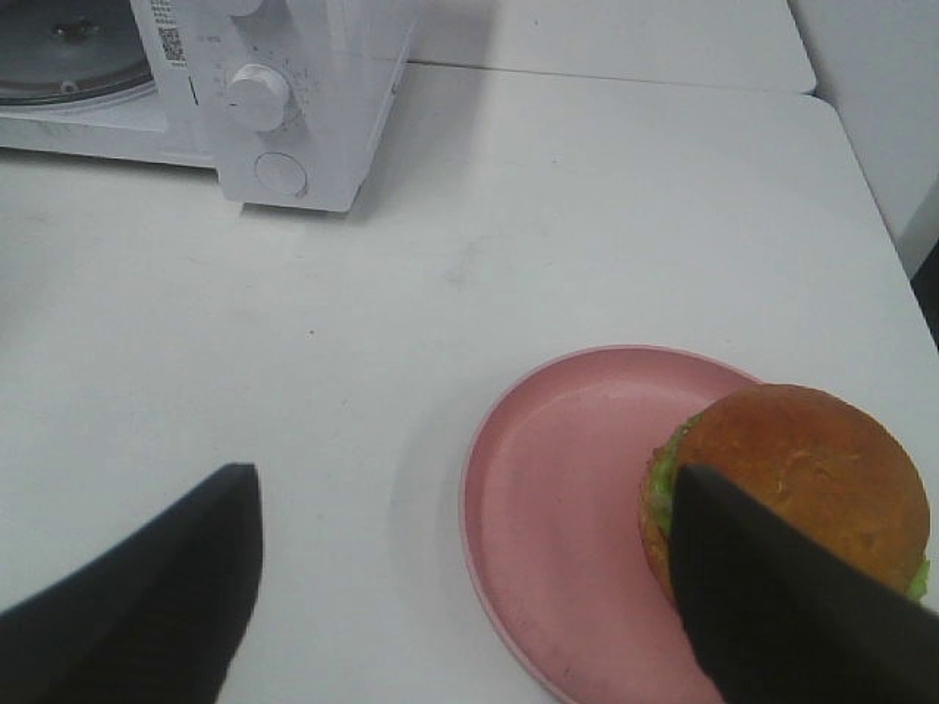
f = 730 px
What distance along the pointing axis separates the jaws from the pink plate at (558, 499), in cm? about 22.5 centimeters
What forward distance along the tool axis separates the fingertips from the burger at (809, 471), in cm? about 14.9 centimeters
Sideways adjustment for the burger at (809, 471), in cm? right by 13.8 centimeters
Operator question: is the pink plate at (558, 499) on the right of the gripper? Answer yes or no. yes
